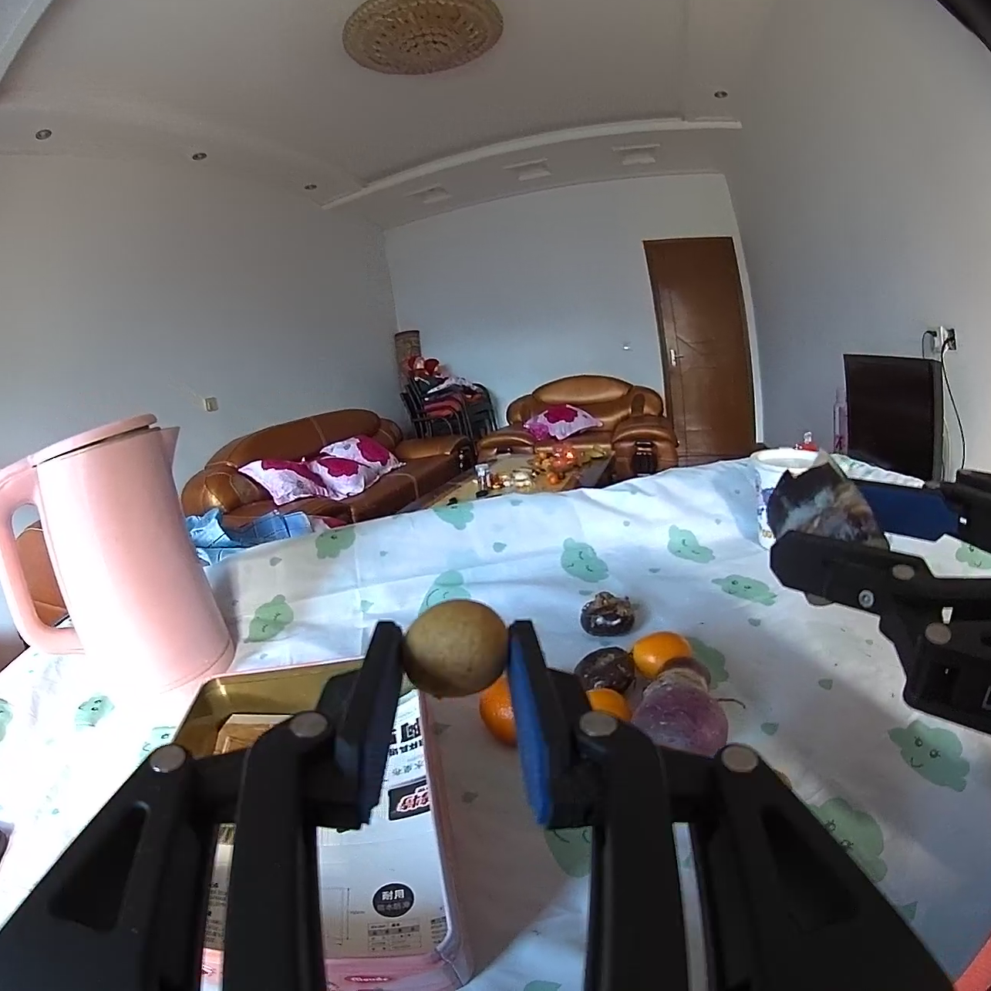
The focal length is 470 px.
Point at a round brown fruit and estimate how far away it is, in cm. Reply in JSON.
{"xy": [455, 648], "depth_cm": 10.7}
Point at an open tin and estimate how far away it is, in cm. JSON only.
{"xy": [251, 686], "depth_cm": 28.3}
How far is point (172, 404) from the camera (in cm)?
241.8
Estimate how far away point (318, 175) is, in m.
2.971
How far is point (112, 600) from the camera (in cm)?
29.3
